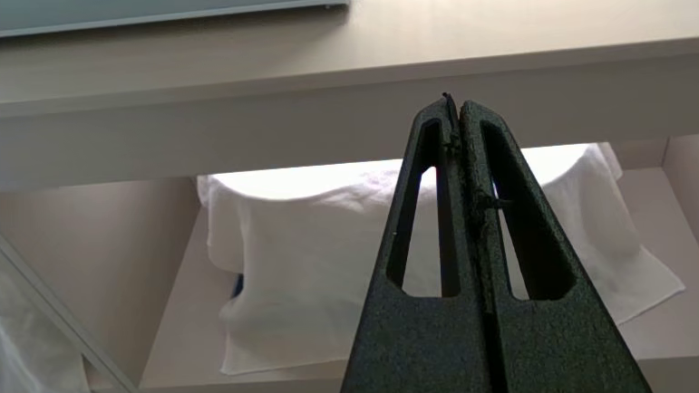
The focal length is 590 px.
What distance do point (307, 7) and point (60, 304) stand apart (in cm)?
46.8

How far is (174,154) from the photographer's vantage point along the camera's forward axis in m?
0.522

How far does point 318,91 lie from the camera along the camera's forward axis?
1.504 feet

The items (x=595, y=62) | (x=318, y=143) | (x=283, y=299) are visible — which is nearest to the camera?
(x=595, y=62)

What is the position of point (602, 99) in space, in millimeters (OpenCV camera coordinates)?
(201, -77, 446)

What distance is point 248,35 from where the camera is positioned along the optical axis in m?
0.497

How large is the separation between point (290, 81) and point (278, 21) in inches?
3.27

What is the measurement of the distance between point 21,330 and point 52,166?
0.424 metres

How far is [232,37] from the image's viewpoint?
0.498 metres

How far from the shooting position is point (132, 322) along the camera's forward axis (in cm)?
86.4

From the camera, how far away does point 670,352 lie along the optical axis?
0.759 meters

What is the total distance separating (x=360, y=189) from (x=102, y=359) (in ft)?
1.334

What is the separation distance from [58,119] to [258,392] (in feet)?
1.680

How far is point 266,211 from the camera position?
0.737 m

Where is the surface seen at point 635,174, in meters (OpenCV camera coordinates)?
(0.483, -0.037, 0.953)

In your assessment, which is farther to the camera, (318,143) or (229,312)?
(229,312)

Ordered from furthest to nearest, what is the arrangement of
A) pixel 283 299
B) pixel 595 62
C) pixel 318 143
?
pixel 283 299
pixel 318 143
pixel 595 62

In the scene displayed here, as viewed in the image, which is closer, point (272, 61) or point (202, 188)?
point (272, 61)

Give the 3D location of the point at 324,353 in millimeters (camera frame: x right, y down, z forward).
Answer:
(-33, 218, 849)

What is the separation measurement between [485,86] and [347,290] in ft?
1.421

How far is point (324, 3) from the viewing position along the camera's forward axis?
486mm

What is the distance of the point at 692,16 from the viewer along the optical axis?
41.5cm
